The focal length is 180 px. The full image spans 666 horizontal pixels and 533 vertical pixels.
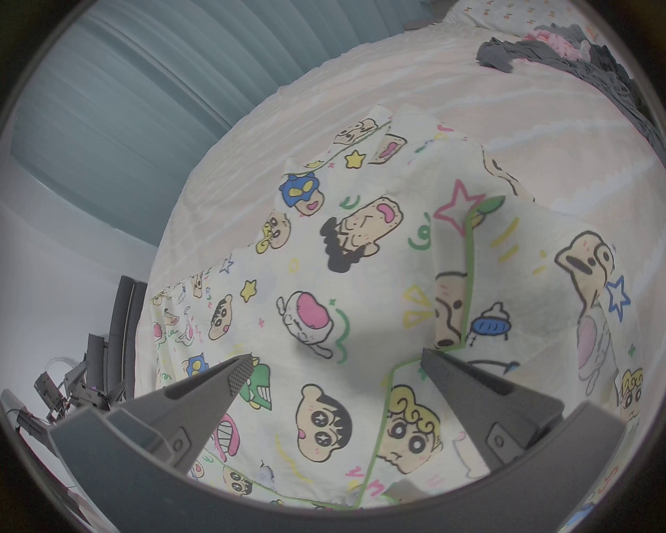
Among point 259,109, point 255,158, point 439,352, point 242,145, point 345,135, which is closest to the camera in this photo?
point 439,352

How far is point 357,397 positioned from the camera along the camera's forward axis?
0.085 metres

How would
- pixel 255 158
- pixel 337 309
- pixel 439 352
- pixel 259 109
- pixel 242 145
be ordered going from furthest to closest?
pixel 259 109 → pixel 242 145 → pixel 255 158 → pixel 337 309 → pixel 439 352

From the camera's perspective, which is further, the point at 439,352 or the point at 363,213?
the point at 363,213

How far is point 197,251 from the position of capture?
0.279 meters

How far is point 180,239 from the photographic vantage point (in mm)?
380

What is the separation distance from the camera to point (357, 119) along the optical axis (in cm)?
19.0

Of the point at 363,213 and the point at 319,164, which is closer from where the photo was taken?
the point at 363,213

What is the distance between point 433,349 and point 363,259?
0.211ft

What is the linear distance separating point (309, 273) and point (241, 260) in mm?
102

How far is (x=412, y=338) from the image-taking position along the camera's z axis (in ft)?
0.274

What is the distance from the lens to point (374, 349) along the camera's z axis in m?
0.091

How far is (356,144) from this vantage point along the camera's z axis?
6.32 inches

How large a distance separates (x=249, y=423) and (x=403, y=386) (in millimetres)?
123

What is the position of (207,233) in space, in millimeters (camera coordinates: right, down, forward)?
(-227, -60, 282)

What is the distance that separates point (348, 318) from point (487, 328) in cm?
7.2

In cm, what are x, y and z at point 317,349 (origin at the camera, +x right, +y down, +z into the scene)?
(-1.0, 5.2, 10.7)

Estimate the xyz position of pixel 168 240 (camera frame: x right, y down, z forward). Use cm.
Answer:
(-57.0, -9.2, 48.3)

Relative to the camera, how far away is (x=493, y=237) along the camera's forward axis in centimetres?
6.4

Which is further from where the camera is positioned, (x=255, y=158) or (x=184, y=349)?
(x=255, y=158)

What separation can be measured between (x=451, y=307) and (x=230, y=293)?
0.194 metres

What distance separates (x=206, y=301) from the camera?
0.197 metres

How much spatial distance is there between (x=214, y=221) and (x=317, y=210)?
9.84 inches
